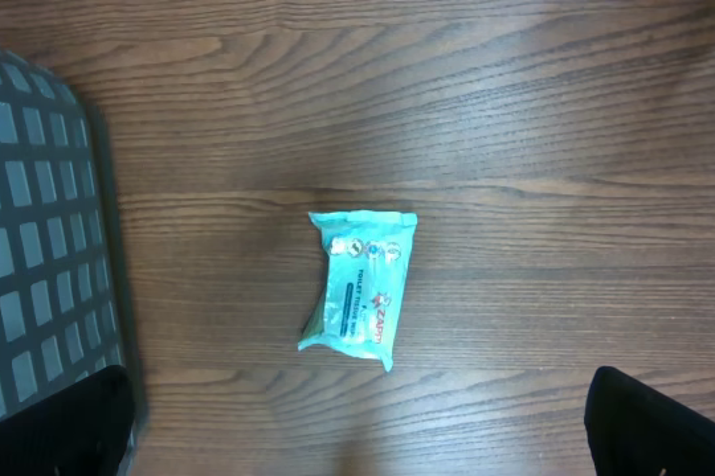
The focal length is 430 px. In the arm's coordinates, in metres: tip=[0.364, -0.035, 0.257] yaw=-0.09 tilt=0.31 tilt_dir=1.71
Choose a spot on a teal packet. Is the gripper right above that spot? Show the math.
Teal packet: pixel (367, 237)
Spot straight below the gripper: (375, 232)
Offset right in the image ≈ -0.007 m
Offset up in the image ≈ -0.005 m
Image right, in the arm's axes = (cos(yaw), sin(yaw)) = (cos(-0.09), sin(-0.09)) = (0.996, -0.090)
Image up, in the arm's axes = (-sin(yaw), cos(yaw)) = (0.090, 0.996)
Move = offset right × image right + offset up × image up = -0.007 × (0.996, -0.090) + (-0.005) × (0.090, 0.996) = (-0.007, -0.004) m
Goal = tip + move = (0.364, -0.035) + (-0.007, -0.004) = (0.357, -0.039) m
Length of the move = √((-0.007)² + (-0.004)²) = 0.008 m
Lined up (within 0.02 m)? 0.008 < 0.02, so yes
